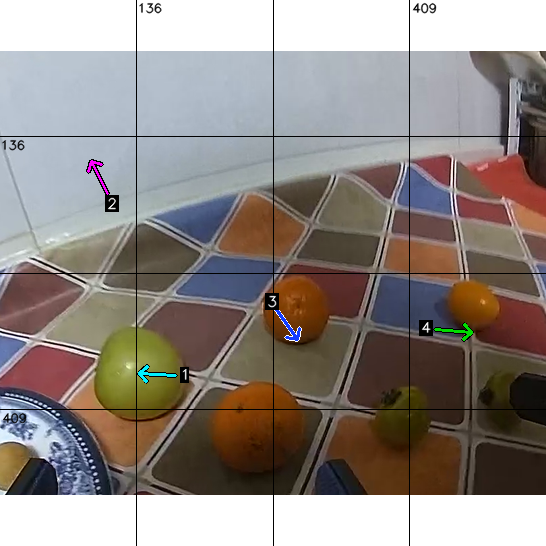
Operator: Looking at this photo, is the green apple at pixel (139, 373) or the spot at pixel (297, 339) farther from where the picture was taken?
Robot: The spot at pixel (297, 339)
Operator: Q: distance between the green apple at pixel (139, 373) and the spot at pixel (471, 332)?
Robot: 21.7 cm
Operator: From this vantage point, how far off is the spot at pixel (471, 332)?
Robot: 26.3 cm
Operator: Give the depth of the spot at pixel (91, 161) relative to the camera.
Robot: 33.5 cm
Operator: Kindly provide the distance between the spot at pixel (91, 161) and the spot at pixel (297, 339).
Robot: 23.9 cm
